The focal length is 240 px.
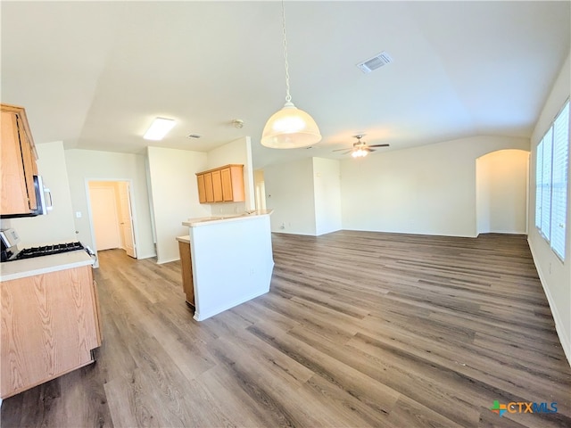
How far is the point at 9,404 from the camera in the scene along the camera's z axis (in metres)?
1.72

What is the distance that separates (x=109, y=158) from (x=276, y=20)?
5518 mm

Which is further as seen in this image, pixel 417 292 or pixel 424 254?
pixel 424 254

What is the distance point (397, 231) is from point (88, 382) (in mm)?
8031

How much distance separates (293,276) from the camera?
13.7ft

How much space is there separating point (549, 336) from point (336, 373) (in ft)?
6.68

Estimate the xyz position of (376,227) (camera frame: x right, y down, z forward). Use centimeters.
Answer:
(321, 49, 834)

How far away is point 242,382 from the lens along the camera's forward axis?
1.84 meters

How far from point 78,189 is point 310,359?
6.07 metres

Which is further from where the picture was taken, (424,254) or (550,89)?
(424,254)

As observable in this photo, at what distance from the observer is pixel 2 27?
1.61 meters

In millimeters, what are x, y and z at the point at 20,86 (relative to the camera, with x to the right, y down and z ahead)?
(-2545, -1227, 2275)

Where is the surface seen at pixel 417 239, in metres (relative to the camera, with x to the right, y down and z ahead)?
(3.72, 0.71, 6.67)

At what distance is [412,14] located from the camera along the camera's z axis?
193 centimetres

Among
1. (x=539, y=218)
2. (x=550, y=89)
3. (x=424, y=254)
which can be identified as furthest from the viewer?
(x=424, y=254)

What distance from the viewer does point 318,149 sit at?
682cm

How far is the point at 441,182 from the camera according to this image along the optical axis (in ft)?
22.7

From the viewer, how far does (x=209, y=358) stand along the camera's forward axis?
214cm

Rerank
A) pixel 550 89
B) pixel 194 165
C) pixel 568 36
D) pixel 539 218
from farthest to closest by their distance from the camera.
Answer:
1. pixel 194 165
2. pixel 539 218
3. pixel 550 89
4. pixel 568 36

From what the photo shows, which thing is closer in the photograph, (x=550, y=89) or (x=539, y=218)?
(x=550, y=89)

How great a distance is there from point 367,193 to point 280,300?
6302 mm

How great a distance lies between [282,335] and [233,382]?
698mm

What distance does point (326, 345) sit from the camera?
2.25 metres
